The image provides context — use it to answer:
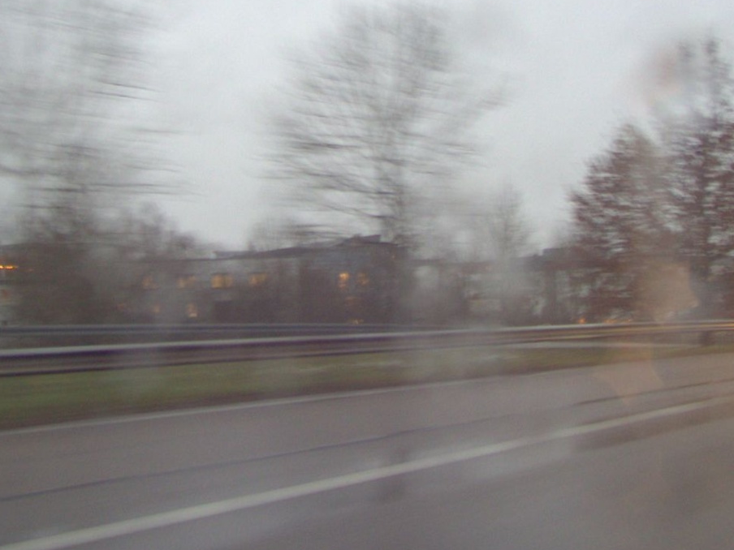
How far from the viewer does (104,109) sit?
11.8 m

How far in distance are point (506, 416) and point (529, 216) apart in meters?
43.1

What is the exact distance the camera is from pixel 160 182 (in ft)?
43.3

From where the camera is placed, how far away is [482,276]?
51522 millimetres

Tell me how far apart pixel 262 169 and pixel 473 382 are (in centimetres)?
678

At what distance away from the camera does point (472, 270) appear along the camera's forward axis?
5420 centimetres

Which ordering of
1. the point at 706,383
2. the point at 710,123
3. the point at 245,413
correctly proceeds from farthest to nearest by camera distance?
the point at 710,123 > the point at 706,383 > the point at 245,413

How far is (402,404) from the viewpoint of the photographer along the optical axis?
33.9 feet

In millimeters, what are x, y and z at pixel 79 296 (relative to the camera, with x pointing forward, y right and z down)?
(32247, -11796, 855)

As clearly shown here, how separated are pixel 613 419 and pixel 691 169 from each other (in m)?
25.9

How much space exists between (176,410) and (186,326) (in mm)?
18864

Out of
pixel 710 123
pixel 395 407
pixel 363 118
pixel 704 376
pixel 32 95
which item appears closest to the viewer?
pixel 395 407

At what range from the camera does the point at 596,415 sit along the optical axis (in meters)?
9.68

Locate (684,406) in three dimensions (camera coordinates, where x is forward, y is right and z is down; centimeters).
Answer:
(1046, 397, 160)

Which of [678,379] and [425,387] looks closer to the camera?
[425,387]

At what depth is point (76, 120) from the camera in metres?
11.8

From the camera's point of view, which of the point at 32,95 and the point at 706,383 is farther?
the point at 706,383

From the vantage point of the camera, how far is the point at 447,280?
50858 mm

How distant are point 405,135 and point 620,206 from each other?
2075 cm

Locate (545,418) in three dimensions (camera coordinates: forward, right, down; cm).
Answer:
(933, 201, 157)

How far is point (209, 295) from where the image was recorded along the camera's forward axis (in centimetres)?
3472

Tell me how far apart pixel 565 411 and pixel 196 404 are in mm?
4509

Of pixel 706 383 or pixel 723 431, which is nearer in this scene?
pixel 723 431
